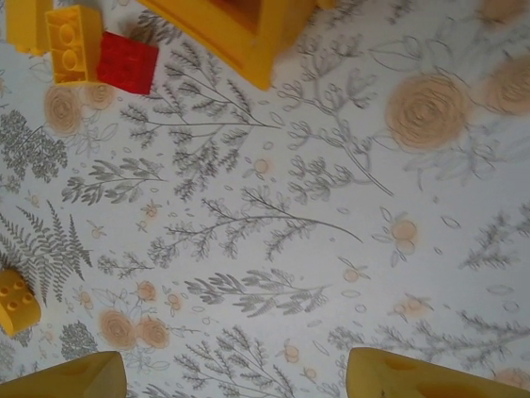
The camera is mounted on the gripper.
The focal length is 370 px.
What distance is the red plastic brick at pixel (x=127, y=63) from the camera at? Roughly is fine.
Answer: The red plastic brick at pixel (x=127, y=63) sits 24 cm from the camera.
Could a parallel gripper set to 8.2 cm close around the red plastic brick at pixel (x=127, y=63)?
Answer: yes
